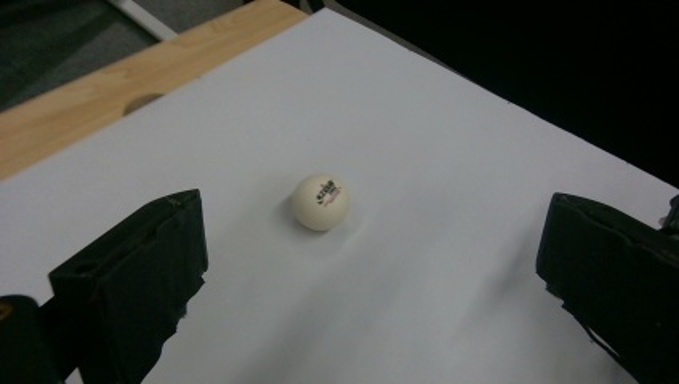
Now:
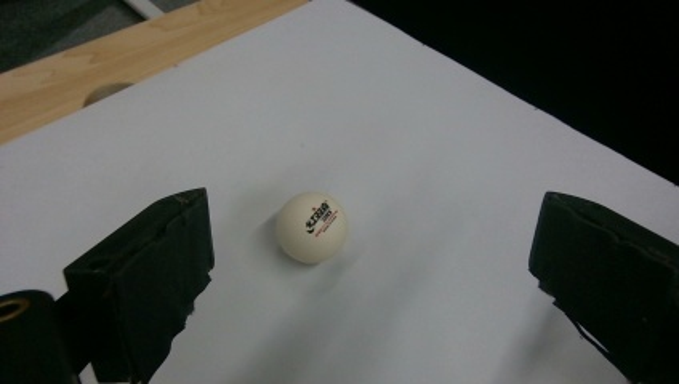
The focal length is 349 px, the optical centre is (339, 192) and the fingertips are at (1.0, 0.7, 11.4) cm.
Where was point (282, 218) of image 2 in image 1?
[297, 195]
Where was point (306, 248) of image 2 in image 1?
[317, 218]
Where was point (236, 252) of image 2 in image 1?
[259, 224]
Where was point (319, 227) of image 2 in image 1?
[327, 199]
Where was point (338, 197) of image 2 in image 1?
[342, 178]
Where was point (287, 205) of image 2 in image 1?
[300, 185]
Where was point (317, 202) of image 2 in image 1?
[324, 180]
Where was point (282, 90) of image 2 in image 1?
[290, 95]
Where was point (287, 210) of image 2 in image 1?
[300, 188]
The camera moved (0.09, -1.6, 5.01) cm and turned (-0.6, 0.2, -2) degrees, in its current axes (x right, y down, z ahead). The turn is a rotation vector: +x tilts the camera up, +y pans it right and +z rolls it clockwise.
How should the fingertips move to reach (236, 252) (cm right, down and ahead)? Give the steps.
In image 1: (259, 224)
Lens distortion: small
Without the rotation = (259, 224) rotated by (0.6, -0.2, 2) degrees = (257, 218)
Disparity in y = 218 − 252 = -34 px
Pixels from centre = 218 − 192 = 26 px
Depth = (focal length × move down − pixels from centre × move ahead) / disparity = (349 × (-1.6) − 26 × 5.01) / (-34) = (-558.4 − 130.26) / (-34) = -688.66 / (-34) = 20.3 cm
Right of the camera = (x − centre x) × depth / focal length = (236 − 339) × 20.3 / 349 = -6.0 cm
Down from the camera = (y − centre y) × depth / focal length = (252 − 192) × 20.3 / 349 = 3.5 cm
Offset = (right, down, depth) − fingertips = (-6.0, 3.5, 20.3) − (1.0, 0.7, 11.4) = (-7.0, 2.8, 8.9) cm
Would the fingertips close on that exact spot? no
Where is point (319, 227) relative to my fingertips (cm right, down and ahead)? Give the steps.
In image 1: (327, 199)
Lens distortion: small
Without the rotation = (327, 199) rotated by (0.6, -0.2, 2) degrees = (326, 195)
Disparity in y = 195 − 227 = -32 px
Pixels from centre = 195 − 192 = 3 px
Depth = (focal length × move down − pixels from centre × move ahead) / disparity = (349 × (-1.6) − 3 × 5.01) / (-32) = (-558.4 − 15.03) / (-32) = -573.43 / (-32) = 17.9 cm
Right of the camera = (x − centre x) × depth / focal length = (319 − 339) × 17.9 / 349 = -1.0 cm
Down from the camera = (y − centre y) × depth / focal length = (227 − 192) × 17.9 / 349 = 1.8 cm
Offset = (right, down, depth) − fingertips = (-1.0, 1.8, 17.9) − (1.0, 0.7, 11.4) = (-2.0, 1.1, 6.5) cm
Would the fingertips close on that exact spot? no
